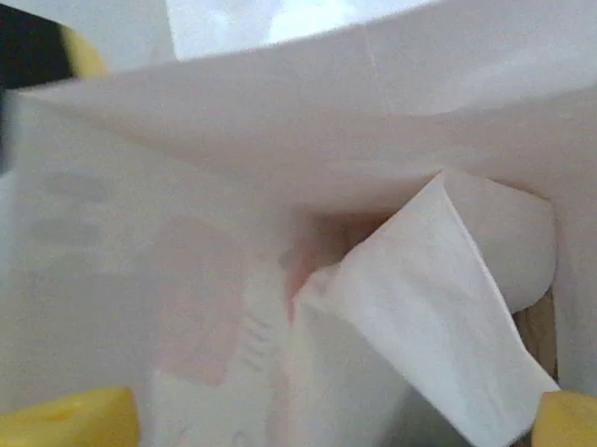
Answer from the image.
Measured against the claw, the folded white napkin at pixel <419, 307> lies right.
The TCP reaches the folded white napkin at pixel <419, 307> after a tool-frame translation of 1.0 inches to the right, 0.8 inches down and 2.4 inches forward.
